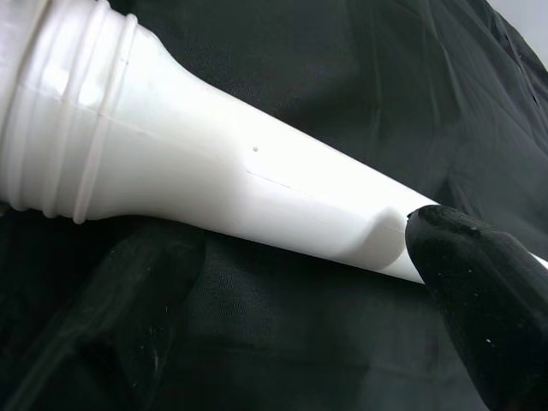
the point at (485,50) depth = 13.8 inches
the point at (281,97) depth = 5.1 inches
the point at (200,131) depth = 3.0 inches
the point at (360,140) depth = 6.2 inches
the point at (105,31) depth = 2.5 inches
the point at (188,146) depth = 3.0 inches
